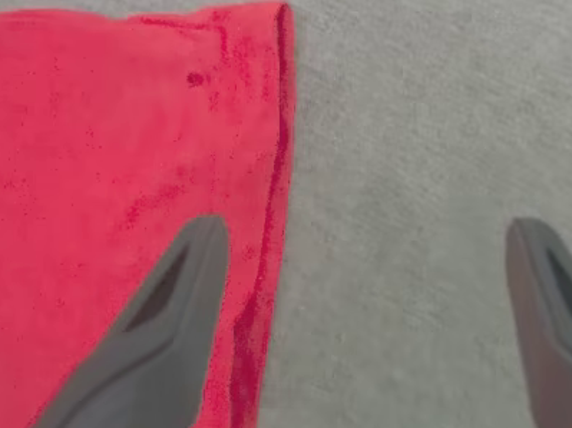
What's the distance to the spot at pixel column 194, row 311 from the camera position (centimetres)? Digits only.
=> 9.5
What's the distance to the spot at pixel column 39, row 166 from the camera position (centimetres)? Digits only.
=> 23.1
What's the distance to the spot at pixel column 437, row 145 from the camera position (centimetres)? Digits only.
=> 22.9
